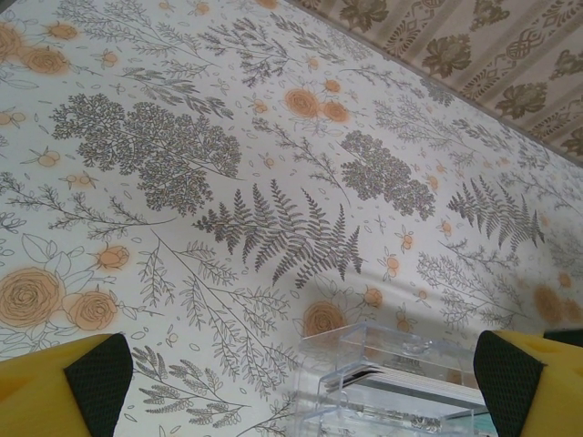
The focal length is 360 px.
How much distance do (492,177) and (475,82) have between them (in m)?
0.164

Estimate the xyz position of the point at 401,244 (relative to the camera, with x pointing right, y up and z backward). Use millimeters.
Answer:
(110, -26, -365)

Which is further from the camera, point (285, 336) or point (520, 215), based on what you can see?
point (520, 215)

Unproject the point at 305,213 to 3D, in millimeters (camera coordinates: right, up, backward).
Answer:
(10, 5, -337)

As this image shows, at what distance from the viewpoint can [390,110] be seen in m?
0.445

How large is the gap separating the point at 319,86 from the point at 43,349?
36.0 centimetres

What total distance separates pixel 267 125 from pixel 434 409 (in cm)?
28.4

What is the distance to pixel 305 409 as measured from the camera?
0.875 ft

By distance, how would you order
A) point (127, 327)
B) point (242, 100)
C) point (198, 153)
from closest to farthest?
point (127, 327) → point (198, 153) → point (242, 100)

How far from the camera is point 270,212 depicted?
324mm

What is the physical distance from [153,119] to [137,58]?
7.2cm

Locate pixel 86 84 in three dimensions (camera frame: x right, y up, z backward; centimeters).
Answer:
(-18.2, 11.8, -30.7)

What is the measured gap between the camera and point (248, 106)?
1.194ft

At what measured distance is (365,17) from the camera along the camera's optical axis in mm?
491

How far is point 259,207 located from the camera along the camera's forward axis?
321 mm

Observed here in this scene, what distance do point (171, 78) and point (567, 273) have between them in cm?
52.0

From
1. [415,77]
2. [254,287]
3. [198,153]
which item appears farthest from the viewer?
[415,77]

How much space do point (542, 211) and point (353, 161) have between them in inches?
11.54

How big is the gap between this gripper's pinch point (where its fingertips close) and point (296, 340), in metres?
0.202

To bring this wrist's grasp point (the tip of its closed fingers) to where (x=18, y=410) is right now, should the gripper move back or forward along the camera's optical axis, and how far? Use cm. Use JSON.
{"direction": "back", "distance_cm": 3.4}

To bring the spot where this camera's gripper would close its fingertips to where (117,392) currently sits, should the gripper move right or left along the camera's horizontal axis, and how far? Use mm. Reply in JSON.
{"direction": "left", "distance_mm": 47}

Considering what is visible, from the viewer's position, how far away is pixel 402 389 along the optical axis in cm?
20.6

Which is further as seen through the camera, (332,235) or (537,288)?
(537,288)

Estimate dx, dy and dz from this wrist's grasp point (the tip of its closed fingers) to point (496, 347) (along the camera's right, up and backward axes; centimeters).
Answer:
(4.6, 0.4, 1.0)

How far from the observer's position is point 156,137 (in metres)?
0.312

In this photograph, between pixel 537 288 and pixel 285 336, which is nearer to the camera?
pixel 285 336

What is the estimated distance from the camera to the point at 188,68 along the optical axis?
0.355 m
